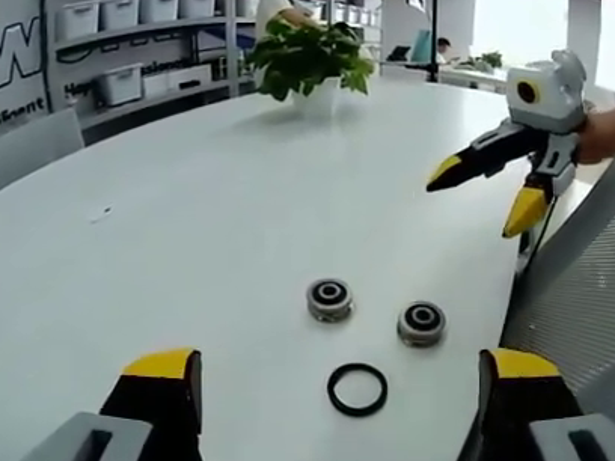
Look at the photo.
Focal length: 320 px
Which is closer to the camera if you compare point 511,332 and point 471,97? point 511,332
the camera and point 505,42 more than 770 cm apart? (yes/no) no
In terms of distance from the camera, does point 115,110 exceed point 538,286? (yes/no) yes
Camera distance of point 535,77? 20.9 cm
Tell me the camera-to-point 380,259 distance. 35.6 cm
